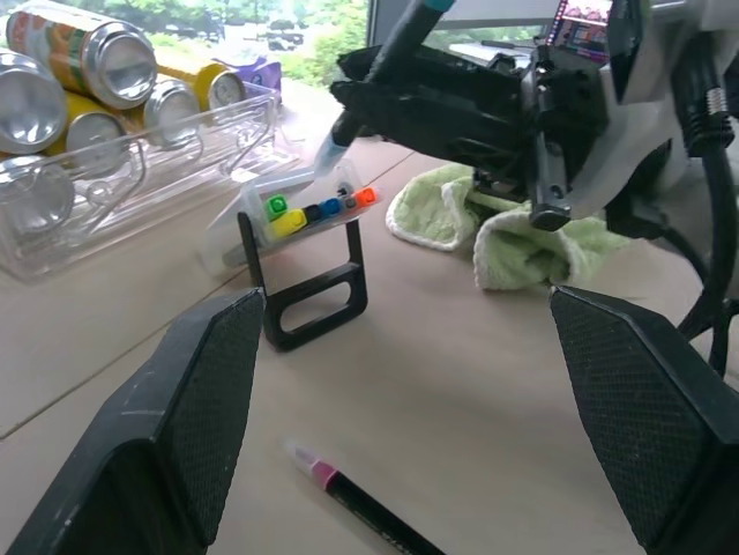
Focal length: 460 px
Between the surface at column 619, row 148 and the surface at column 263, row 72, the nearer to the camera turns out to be the surface at column 619, row 148.
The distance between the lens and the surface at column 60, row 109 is 306 mm.
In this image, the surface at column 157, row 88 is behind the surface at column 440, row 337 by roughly 55 mm.
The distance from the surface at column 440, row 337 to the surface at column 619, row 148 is 174 mm.
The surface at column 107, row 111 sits 352 mm from the camera.
